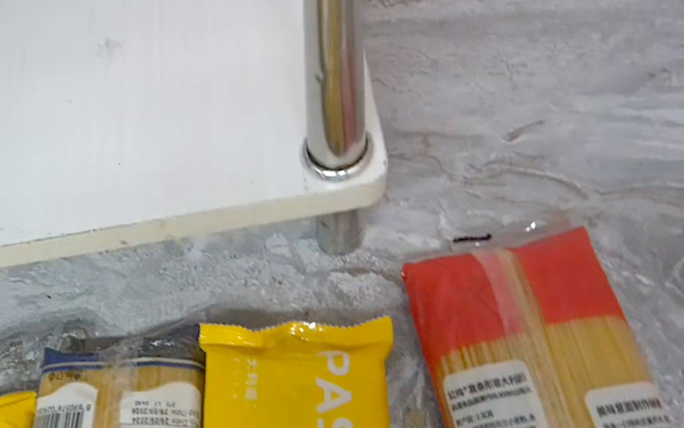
Depth to pixel x=183, y=50, please.
294 millimetres
Measured from the camera, is pixel x=116, y=422 farther than pixel x=525, y=146? Return a boolean.
False
Tell me which of pixel x=564, y=113 and pixel x=325, y=29 is more distant from the lens.
Pixel x=564, y=113
Estimate how far from the lens pixel x=665, y=327 is.
287 millimetres
